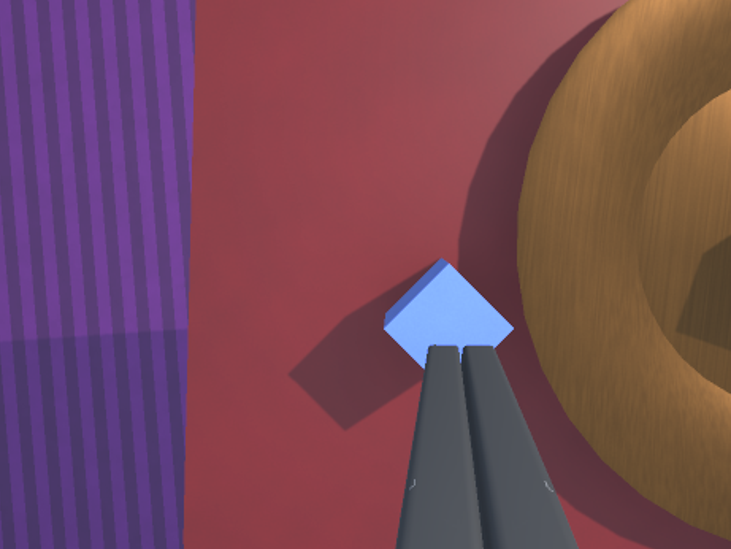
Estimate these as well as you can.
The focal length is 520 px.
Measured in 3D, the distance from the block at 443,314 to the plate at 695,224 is 10.0 cm.
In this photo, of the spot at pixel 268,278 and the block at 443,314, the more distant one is the spot at pixel 268,278.
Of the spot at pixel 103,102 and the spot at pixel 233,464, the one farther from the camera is the spot at pixel 103,102.
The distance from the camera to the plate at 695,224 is 17.7 cm.
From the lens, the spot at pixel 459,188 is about 18.5 cm away.
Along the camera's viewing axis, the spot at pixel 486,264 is 18.7 cm out.
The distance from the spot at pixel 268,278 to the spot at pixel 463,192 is 7.8 cm.
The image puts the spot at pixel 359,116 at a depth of 18.5 cm.
